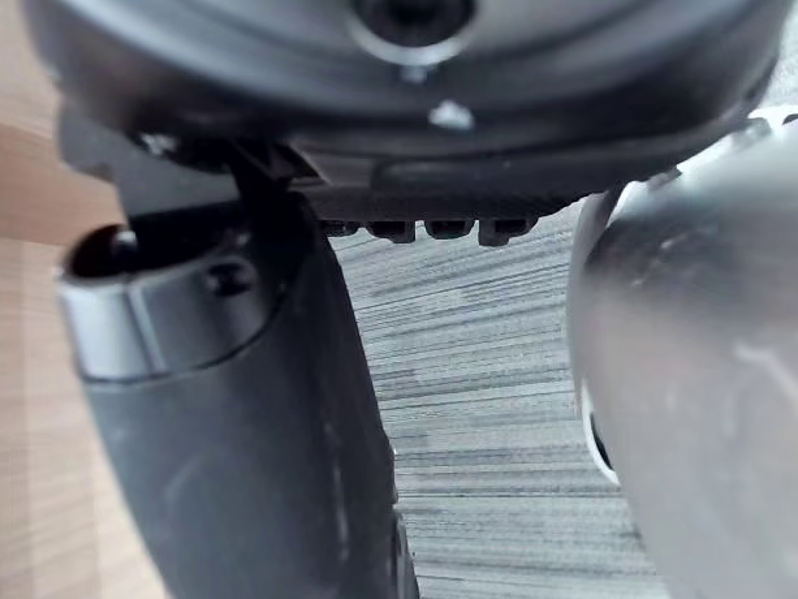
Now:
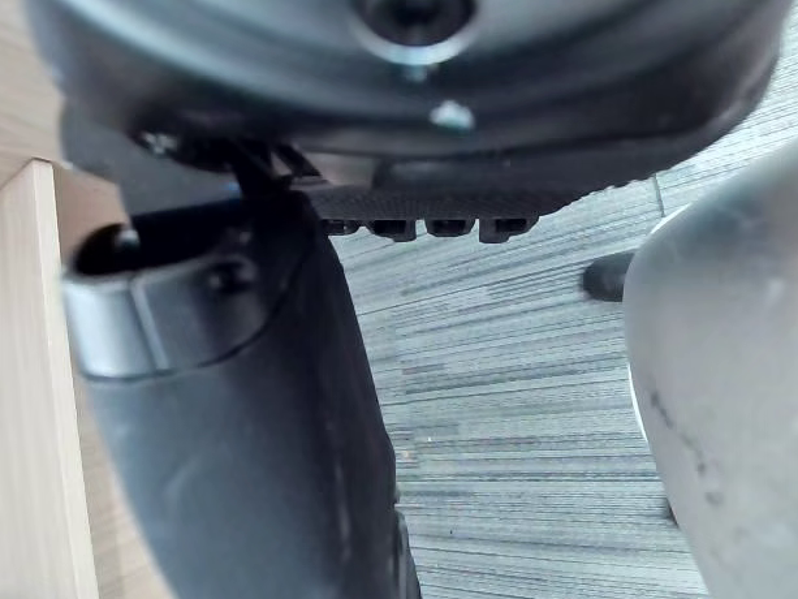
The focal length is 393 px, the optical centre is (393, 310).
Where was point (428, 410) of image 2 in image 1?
[395, 420]
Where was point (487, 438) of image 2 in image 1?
[456, 450]
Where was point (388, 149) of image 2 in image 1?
on the gripper
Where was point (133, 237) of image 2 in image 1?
on the gripper
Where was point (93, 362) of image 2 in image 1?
on the gripper
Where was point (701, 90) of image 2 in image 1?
on the gripper
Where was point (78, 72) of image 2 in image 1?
on the gripper
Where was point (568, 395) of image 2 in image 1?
[542, 404]
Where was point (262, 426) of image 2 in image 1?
on the gripper
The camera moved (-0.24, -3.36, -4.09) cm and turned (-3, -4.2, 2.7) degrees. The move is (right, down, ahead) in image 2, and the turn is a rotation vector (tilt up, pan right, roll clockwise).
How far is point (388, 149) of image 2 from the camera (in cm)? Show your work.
Same point in image 1: it moves with the camera, so can't triangulate
Estimated depth ≈ 5.3 cm
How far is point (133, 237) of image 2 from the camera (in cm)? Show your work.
Same point in image 1: it moves with the camera, so can't triangulate
Estimated depth ≈ 5.1 cm
